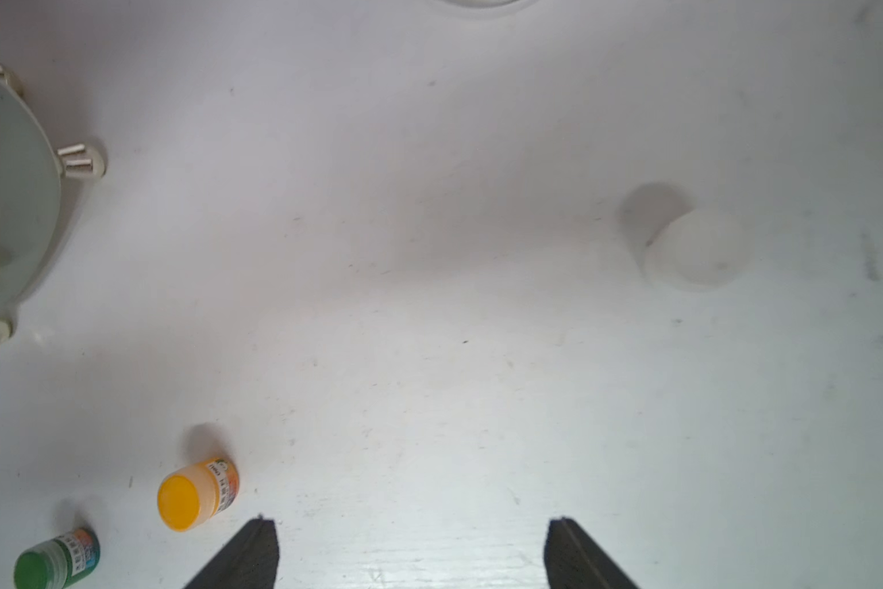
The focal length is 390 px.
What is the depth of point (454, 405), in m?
0.226
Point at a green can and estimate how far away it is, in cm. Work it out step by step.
Pixel: (55, 563)
Edge pixels: (45, 541), (67, 586)
Apparent span = √((67 - 45)² + (586 - 541)²) = 50 px
Real span ≈ 3.2 cm
Distance = focal length × real span / apparent span = 390 × 3.2 / 50 = 25.0 cm
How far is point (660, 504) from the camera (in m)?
0.197
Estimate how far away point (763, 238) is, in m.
0.191
